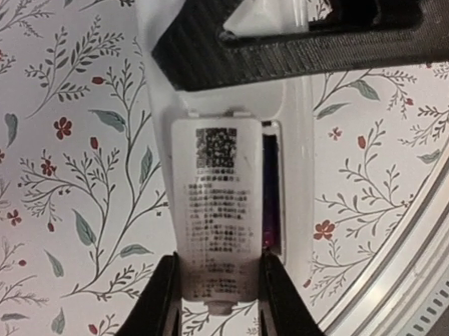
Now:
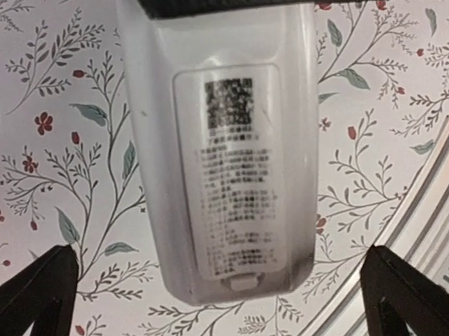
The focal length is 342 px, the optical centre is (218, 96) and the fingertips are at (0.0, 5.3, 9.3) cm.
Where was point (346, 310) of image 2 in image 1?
[352, 312]
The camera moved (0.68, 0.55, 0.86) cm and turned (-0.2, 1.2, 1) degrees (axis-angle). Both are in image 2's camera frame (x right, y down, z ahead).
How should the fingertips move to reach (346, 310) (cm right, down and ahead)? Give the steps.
Match in image 1: (352, 312)
Lens distortion: too large to triangulate
Depth by eye: about 24.6 cm
Right of the camera: about 11.2 cm
Down from the camera: about 18.9 cm
From the fingertips = (right, down, depth) - fingertips = (11.2, 18.9, 24.6) - (0.0, 5.3, 9.3) = (11.2, 13.6, 15.3) cm
Between the fingers? no
